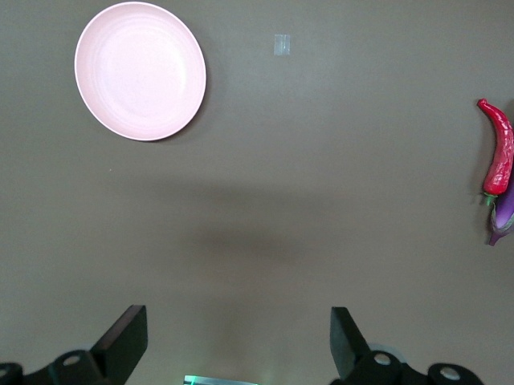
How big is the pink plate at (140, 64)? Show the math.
True size ≈ 20.2 cm
Edges: (90, 21), (190, 121)
Size in the image = √((190 − 90)² + (121 − 21)²) = 141 px
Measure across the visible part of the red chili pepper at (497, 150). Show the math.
True size ≈ 14.3 cm
Edges: (494, 106), (501, 193)
Size in the image = √((501 − 494)² + (193 − 106)²) = 87 px
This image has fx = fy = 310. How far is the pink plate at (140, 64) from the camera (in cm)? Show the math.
Depth = focal length × true size ÷ size in the image = 310 × 20.2 ÷ 141 = 44.4 cm
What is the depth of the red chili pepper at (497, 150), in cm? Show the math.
Depth = focal length × true size ÷ size in the image = 310 × 14.3 ÷ 87 = 51.0 cm
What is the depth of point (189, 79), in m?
0.486
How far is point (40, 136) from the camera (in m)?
0.516
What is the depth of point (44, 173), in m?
0.531
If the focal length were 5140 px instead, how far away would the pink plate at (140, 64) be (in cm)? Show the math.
Depth = focal length × true size ÷ size in the image = 5140 × 20.2 ÷ 141 = 736.4 cm
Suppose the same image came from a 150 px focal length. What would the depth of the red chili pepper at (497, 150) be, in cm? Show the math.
Depth = focal length × true size ÷ size in the image = 150 × 14.3 ÷ 87 = 24.7 cm
